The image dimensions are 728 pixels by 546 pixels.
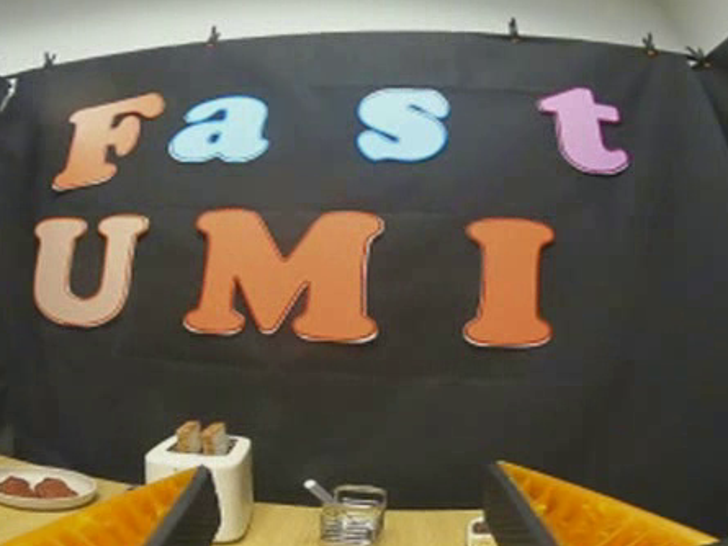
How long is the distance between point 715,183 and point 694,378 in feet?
1.540

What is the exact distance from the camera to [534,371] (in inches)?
35.89

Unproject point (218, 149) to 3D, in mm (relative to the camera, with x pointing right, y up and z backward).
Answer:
(-300, 298, -1061)

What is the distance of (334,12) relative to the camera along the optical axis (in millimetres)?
1711

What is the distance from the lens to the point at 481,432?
0.891 meters

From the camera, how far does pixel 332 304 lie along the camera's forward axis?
0.960 m

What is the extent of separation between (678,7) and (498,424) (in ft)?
6.906

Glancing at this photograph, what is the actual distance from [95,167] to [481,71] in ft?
2.933

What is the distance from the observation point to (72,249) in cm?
103.6

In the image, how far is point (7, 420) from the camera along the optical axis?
0.979 meters

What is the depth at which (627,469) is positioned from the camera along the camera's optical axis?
850 mm

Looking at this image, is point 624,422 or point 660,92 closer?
point 624,422

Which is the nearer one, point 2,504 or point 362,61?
point 2,504

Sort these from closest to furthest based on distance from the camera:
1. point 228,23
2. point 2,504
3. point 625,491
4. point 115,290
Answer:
1. point 2,504
2. point 625,491
3. point 115,290
4. point 228,23

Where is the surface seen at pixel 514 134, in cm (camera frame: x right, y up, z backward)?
(30.8, 32.3, -102.9)

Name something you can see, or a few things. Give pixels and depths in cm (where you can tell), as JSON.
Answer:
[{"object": "white toaster", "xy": [234, 491], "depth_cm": 64.6}, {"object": "plate", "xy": [35, 486], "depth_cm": 69.2}, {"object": "small wire basket", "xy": [352, 517]}]

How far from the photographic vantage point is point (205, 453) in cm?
68.6

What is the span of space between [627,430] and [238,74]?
1.175 m
